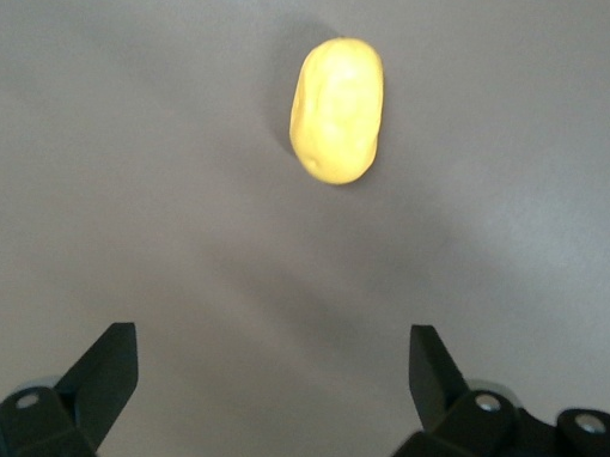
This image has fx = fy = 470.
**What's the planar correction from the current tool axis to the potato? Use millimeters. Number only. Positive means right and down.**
31, -104

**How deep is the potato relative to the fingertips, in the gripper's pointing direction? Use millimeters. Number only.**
98

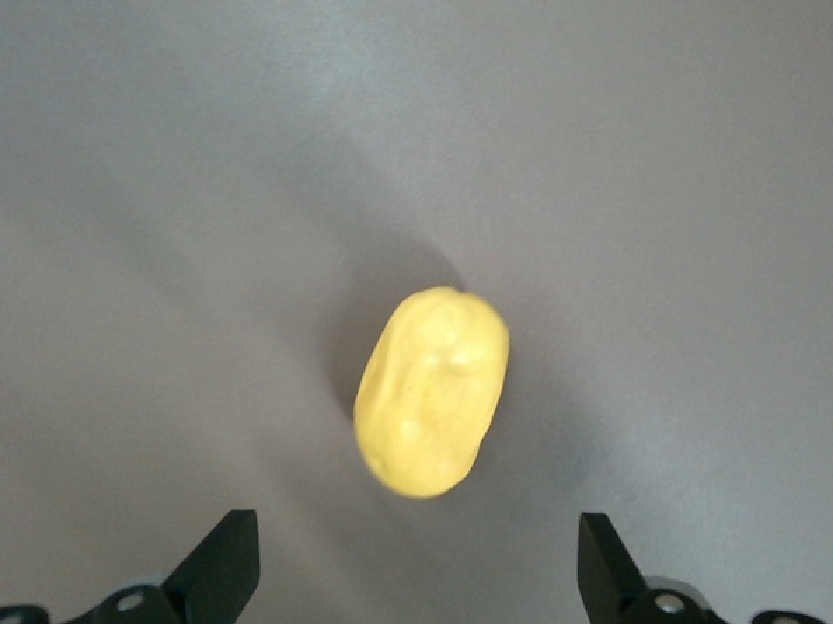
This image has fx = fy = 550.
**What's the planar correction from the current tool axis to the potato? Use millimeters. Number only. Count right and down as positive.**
4, -50

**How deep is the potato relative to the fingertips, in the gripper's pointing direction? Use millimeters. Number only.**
26

